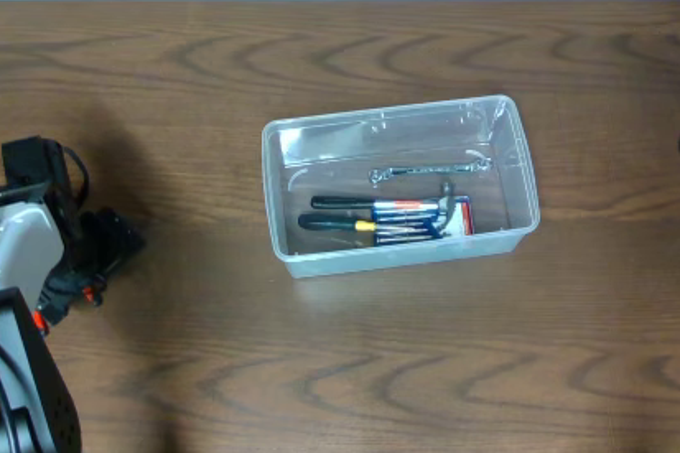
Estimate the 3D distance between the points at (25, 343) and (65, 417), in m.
0.066
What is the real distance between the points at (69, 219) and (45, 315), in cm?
20.7
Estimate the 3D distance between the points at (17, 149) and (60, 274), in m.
0.131
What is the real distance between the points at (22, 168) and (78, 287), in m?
0.157
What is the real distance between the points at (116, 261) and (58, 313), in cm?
9.0
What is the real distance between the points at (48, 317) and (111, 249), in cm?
10.5
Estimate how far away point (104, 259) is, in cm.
84.0
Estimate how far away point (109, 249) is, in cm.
84.3
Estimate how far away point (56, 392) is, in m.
0.503
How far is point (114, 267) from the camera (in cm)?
84.5
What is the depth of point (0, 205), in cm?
65.0
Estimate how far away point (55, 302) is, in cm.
82.5
